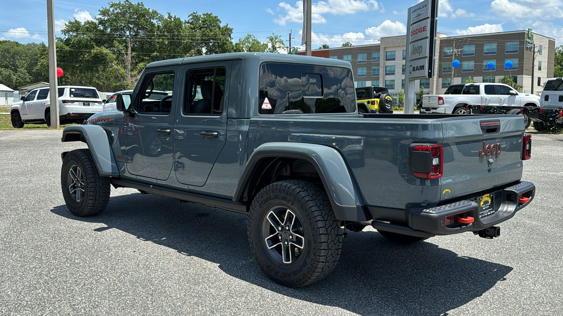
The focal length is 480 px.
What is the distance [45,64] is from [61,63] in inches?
161

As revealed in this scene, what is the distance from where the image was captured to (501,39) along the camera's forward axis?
67560 millimetres

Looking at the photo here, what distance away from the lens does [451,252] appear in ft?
15.8

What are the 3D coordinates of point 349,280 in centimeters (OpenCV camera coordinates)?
(57, 104, 402)

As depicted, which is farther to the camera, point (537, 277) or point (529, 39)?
point (529, 39)

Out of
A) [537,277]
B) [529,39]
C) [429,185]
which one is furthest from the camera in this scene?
[529,39]

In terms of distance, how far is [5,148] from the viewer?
43.7 feet

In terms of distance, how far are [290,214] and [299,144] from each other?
0.57 m

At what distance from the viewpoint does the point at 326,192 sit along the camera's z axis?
356 centimetres

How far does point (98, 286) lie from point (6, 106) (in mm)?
76915

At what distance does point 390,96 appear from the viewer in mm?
26425

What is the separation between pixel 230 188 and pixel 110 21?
6788 cm

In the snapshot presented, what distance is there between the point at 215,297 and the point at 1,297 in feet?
5.22

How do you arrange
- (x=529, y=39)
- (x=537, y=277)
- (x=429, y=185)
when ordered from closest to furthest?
1. (x=429, y=185)
2. (x=537, y=277)
3. (x=529, y=39)

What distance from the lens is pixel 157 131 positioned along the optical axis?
16.6ft

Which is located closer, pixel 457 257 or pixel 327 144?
pixel 327 144

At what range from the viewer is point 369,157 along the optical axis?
3.39 meters

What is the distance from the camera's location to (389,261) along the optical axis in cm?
450

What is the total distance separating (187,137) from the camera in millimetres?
4704

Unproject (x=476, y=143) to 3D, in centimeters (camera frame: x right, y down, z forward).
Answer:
(147, -11, 355)

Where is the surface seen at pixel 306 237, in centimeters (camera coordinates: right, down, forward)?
(19, 60, 362)

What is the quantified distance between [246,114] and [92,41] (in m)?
66.2

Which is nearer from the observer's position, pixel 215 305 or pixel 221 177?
pixel 215 305
